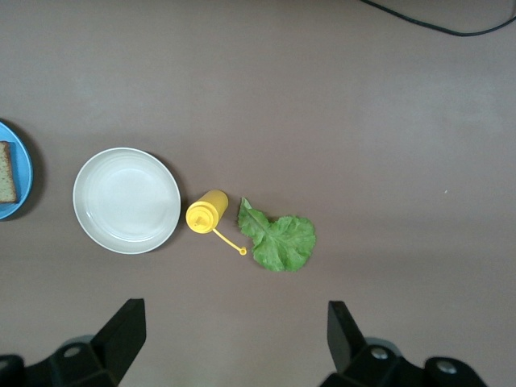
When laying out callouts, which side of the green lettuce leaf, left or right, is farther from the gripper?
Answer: Right.
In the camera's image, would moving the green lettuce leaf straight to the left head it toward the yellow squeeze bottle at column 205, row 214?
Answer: Yes.
